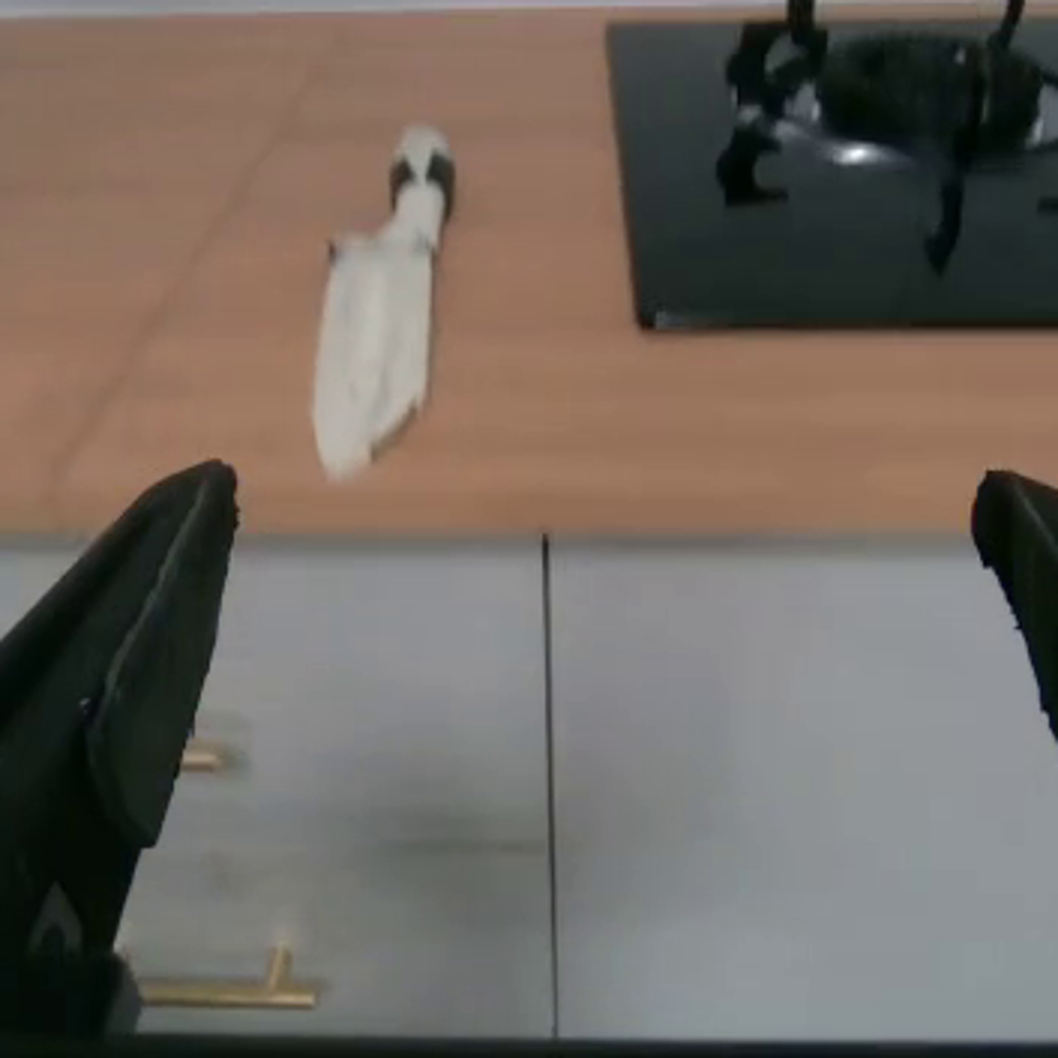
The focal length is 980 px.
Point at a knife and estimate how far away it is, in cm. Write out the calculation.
Position in the image: (385, 322)
Edges: (326, 295), (433, 309)
Size in the image = sqrt((433 - 326)^2 + (309 - 295)^2) = 108 px
Actual size: about 4.2 cm
Depth = focal length * actual size / size in the image = 980 * 4.2 / 108 = 38.1 cm
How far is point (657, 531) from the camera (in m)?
0.326
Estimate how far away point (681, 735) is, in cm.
44.6
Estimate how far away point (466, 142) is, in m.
0.489
